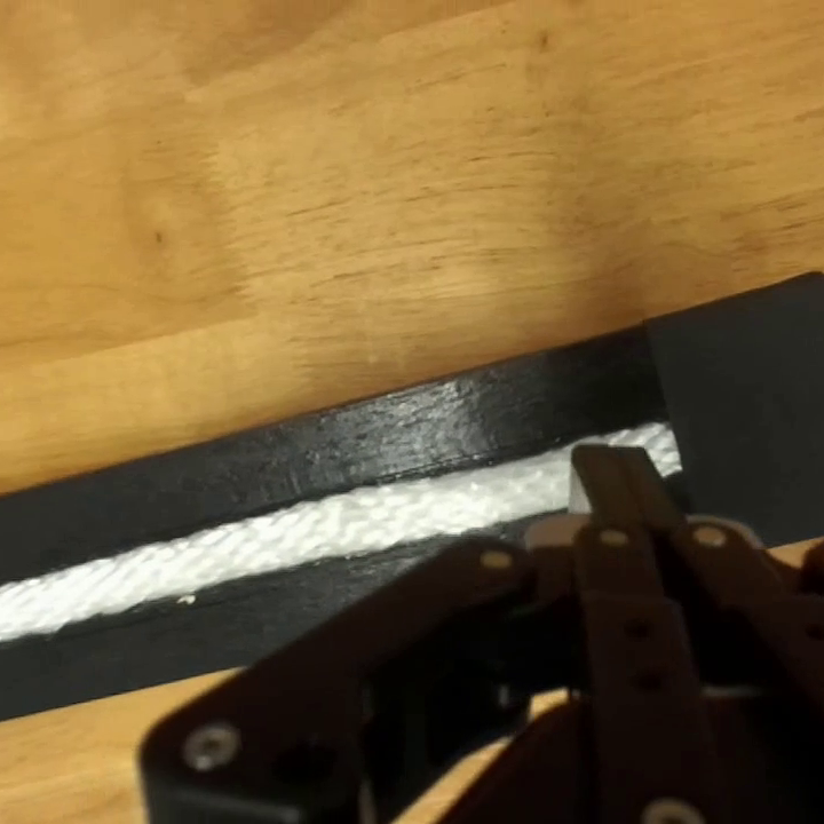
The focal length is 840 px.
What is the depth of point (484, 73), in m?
0.268
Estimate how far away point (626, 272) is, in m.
0.275
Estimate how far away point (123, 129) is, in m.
0.282
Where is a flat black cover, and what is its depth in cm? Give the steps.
Location: (765, 413)
Edge pixels: (738, 295), (797, 541)
Span in the image = sqrt((797 - 738)^2 + (541 - 295)^2) = 253 px
Physical span ≈ 6.9 cm
Depth = focal length * physical span / span in the image = 840 * 6.9 / 253 = 22.9 cm
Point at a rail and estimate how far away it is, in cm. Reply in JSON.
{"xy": [416, 424], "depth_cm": 23.5}
